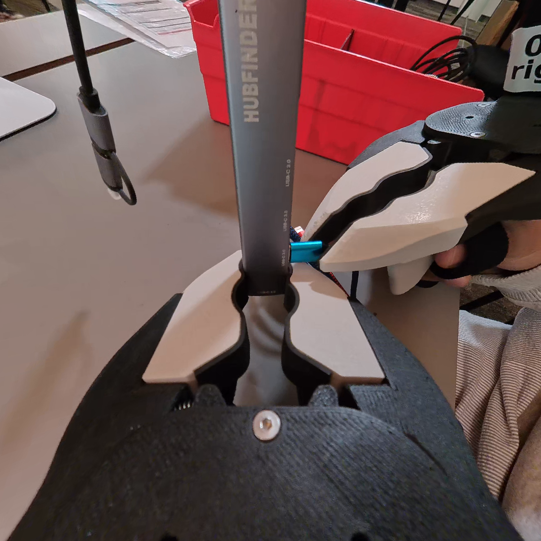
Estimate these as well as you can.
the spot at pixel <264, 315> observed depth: 7.0 inches.
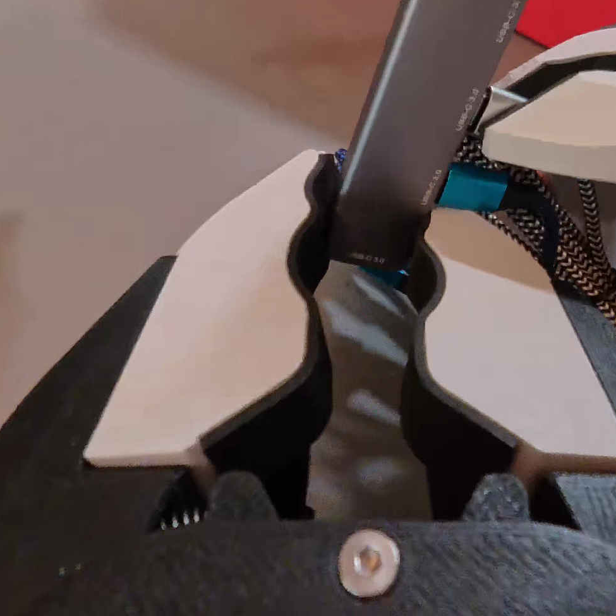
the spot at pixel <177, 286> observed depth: 3.7 inches.
